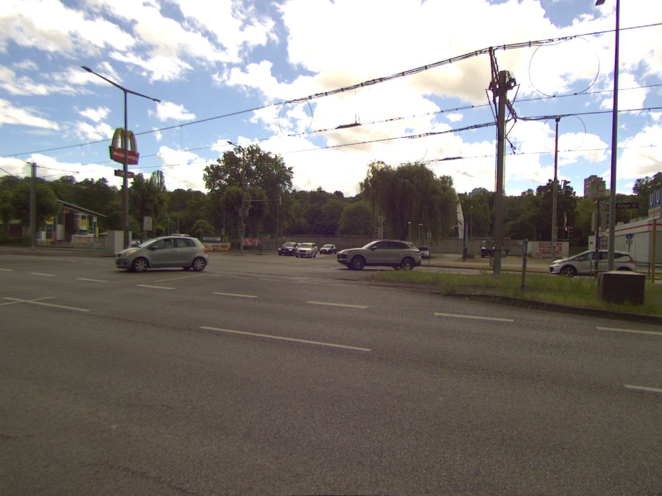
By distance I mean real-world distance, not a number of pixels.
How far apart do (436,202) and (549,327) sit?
179 ft

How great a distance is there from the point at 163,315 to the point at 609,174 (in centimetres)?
1492

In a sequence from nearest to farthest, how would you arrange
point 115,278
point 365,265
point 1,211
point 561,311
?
point 561,311 → point 115,278 → point 365,265 → point 1,211

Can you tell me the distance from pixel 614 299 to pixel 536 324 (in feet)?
8.53

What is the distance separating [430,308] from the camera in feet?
29.2

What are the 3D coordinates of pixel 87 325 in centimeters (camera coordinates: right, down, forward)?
(-400, 123, 673)

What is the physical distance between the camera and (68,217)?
76004 mm

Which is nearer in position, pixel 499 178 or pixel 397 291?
pixel 397 291

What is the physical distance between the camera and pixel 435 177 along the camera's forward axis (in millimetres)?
67632

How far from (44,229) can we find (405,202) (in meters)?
60.7

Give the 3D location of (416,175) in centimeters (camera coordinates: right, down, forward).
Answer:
(1244, -1019, 5927)

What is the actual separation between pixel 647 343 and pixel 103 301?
10304 mm

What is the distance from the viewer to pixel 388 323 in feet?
24.3

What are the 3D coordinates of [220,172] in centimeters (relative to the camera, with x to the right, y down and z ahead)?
(-1774, -1162, 6559)

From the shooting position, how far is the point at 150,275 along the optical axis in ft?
47.9

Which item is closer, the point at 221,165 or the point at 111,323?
the point at 111,323

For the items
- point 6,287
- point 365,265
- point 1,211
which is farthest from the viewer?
point 1,211

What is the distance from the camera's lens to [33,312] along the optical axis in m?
7.64

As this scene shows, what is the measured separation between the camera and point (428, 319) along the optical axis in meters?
7.76

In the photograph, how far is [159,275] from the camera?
14.7 meters

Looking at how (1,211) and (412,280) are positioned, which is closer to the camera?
(412,280)

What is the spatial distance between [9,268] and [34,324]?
496 inches

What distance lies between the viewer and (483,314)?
8178mm
